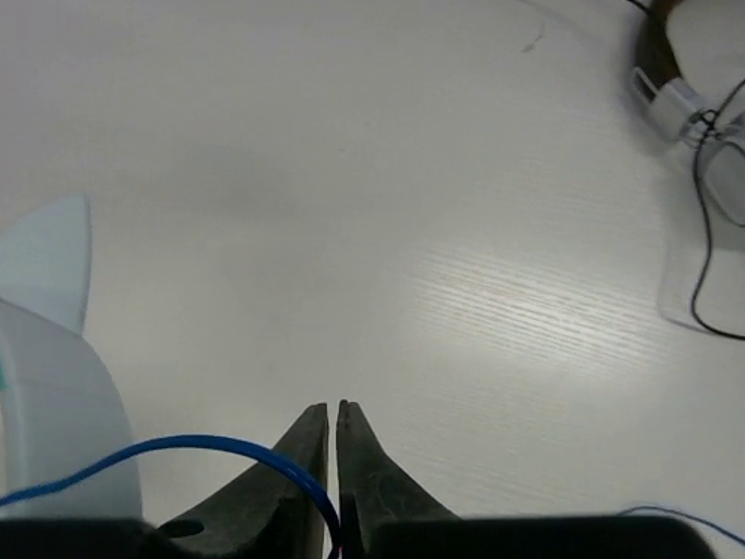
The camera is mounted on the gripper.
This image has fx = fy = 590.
the headband @ [53, 381] sideways distance from gripper: Left 6.1 centimetres
camera range to the headband @ [53, 381]: 12.8 centimetres
